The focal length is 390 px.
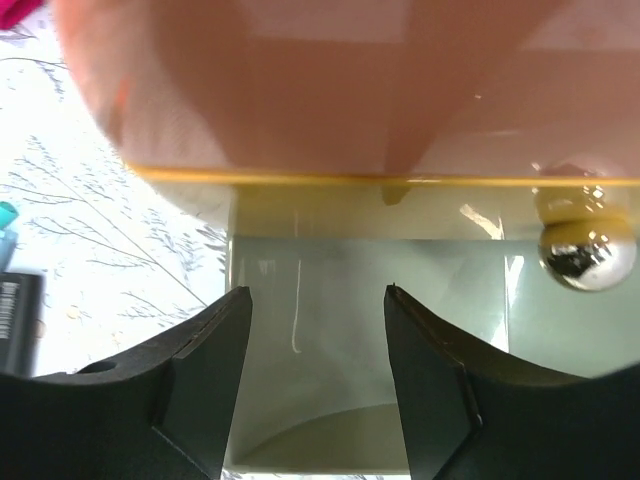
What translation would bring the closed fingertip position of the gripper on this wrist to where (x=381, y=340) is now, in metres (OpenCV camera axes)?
(0.038, 0.038, 0.085)

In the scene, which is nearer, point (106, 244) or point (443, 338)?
point (443, 338)

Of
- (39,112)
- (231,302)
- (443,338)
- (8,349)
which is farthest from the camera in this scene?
(39,112)

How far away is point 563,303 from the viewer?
236 millimetres

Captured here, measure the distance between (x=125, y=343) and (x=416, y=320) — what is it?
20.2 cm

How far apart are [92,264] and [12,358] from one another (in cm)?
6.7

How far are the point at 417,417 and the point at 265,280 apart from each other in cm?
15.0

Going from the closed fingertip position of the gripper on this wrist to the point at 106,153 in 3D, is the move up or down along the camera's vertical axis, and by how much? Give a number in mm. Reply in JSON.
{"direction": "up", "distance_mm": 77}

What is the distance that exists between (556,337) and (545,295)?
2.6cm

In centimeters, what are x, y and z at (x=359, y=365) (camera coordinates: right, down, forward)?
(2.3, 7.2, 23.3)

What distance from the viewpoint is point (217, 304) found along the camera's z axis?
0.121m

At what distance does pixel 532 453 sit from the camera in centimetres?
5.3

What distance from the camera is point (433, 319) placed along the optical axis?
10.6 centimetres

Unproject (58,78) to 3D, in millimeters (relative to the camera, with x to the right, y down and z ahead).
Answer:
(-171, -108, 253)

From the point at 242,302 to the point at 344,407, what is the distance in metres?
0.130

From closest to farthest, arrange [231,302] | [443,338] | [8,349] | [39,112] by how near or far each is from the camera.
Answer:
1. [443,338]
2. [231,302]
3. [8,349]
4. [39,112]

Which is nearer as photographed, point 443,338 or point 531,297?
point 443,338

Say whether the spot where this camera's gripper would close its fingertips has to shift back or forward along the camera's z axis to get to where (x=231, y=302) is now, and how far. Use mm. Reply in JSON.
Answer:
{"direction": "back", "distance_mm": 27}

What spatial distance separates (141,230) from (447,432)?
222 mm

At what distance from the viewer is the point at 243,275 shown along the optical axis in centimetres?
23.8

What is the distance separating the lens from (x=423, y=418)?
9.6 centimetres

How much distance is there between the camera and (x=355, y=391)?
0.232 metres

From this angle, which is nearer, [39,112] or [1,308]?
[1,308]

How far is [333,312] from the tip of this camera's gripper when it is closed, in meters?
0.089

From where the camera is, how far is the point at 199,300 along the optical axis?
0.242 metres

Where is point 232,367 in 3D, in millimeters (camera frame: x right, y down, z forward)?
(-27, 38, 120)

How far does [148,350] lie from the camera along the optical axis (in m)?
0.085
